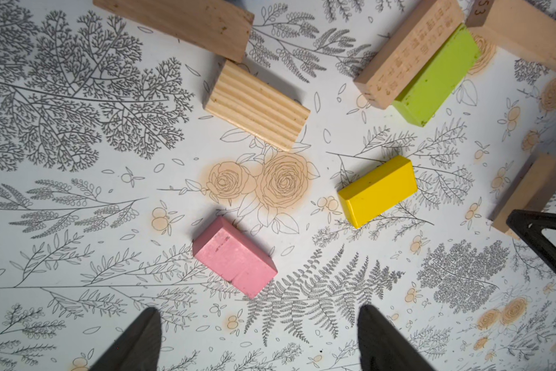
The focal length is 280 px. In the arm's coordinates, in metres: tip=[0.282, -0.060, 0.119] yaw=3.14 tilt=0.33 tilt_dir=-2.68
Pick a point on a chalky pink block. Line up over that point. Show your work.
Chalky pink block: pixel (232, 256)
Spot straight below the gripper: (211, 192)
Offset right in the image ≈ 0.010 m
Offset up in the image ≈ -0.041 m
Image right, in the arm's axes = (cos(yaw), sin(yaw)) = (cos(3.14), sin(3.14)) = (-1.000, 0.002)
Image up, in the arm's axes = (-sin(yaw), cos(yaw)) = (-0.002, -1.000)
Move = offset right × image right + offset up × image up = 0.010 × (-1.000, 0.002) + (-0.041) × (-0.002, -1.000) = (-0.010, 0.041) m
Goal = tip + move = (0.282, -0.060) + (-0.010, 0.041) = (0.272, -0.019) m
Distance to move = √((-0.010)² + 0.041²) = 0.042 m
Lined up before moving (within 0.02 m)? 0.042 ≥ 0.02, so no
